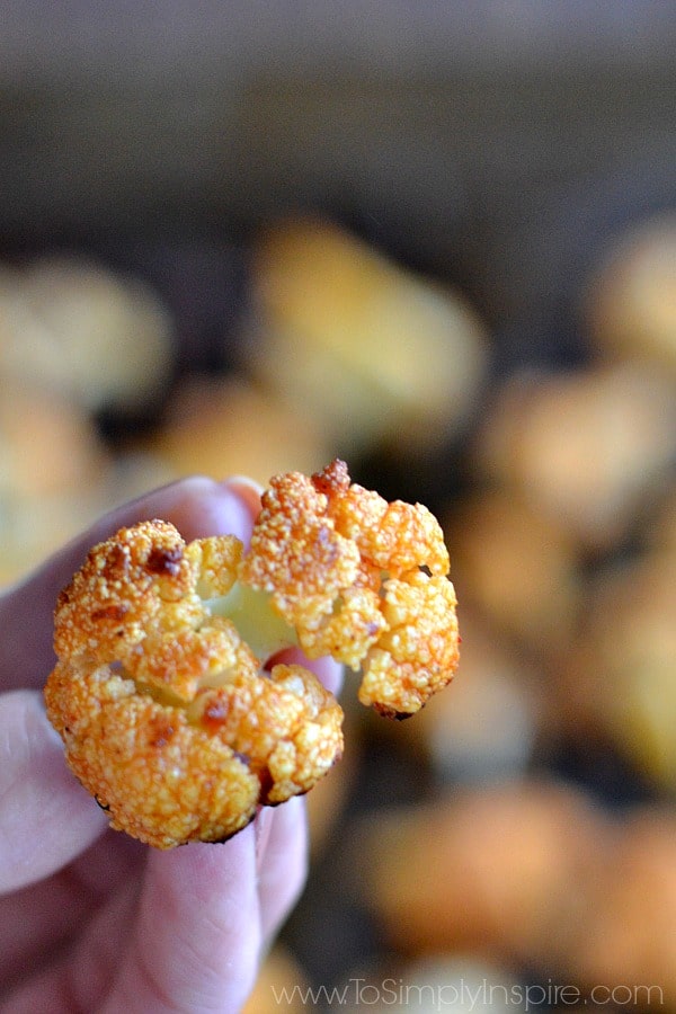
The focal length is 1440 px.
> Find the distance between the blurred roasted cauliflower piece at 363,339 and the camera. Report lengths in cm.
24.4 centimetres.
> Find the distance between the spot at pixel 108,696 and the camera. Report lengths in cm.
12.2 centimetres.
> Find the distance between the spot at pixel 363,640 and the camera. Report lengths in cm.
12.2 centimetres.
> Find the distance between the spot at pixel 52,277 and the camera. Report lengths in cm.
24.6 centimetres.
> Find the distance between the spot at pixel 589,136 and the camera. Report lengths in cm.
26.3 centimetres.
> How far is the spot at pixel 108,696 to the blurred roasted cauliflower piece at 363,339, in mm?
132 millimetres.
